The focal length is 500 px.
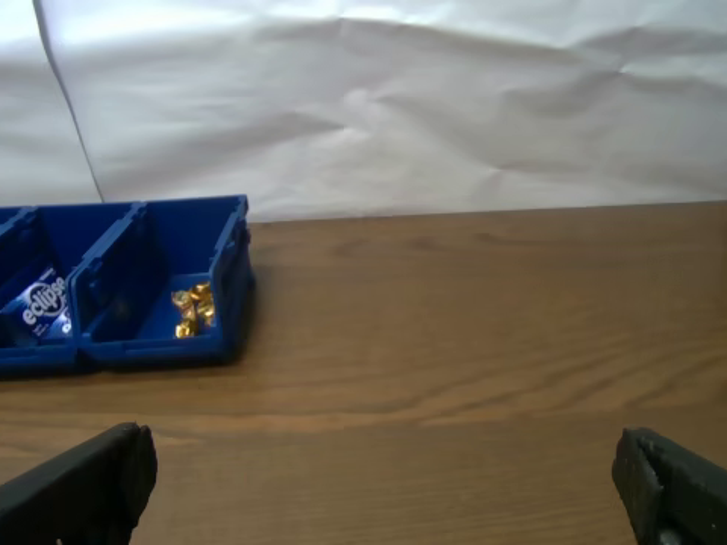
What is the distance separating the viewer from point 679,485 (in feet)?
0.250

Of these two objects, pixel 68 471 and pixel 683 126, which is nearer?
pixel 68 471

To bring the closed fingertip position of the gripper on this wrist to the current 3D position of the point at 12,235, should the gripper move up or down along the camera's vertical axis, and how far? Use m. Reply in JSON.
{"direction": "up", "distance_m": 0.062}

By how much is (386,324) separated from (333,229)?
206 mm

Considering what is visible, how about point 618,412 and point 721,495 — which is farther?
point 618,412

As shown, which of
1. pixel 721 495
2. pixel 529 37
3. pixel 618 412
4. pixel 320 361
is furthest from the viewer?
pixel 529 37

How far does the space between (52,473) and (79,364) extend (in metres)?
0.337

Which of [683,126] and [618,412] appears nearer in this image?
[618,412]

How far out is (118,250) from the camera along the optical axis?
1.315 feet

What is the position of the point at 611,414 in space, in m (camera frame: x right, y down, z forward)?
(0.167, 0.095, 0.323)

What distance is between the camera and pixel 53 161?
0.563 m

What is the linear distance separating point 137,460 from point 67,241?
1.527 ft

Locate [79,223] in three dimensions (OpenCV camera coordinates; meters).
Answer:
(-0.265, -0.046, 0.478)

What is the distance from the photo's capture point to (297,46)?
0.510 meters

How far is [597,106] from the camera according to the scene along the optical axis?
1.822 ft

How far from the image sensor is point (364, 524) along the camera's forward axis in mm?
264

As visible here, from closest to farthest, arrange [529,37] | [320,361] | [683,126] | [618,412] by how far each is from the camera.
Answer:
[618,412], [320,361], [529,37], [683,126]

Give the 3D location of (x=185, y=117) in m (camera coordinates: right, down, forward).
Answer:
(-0.190, -0.166, 0.542)

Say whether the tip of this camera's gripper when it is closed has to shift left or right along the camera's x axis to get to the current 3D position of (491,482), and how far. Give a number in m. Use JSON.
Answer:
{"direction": "right", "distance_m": 0.069}

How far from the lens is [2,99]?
530 millimetres

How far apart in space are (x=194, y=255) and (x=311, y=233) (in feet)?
0.460

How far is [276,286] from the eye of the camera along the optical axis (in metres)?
0.486

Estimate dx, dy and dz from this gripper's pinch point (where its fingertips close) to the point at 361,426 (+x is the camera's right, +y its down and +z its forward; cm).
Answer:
(-0.7, 6.9, 22.6)

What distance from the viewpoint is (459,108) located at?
55.0cm

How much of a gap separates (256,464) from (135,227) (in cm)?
24.0

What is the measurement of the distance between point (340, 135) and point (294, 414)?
1.094 ft

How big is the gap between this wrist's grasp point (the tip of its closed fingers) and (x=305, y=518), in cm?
20.3
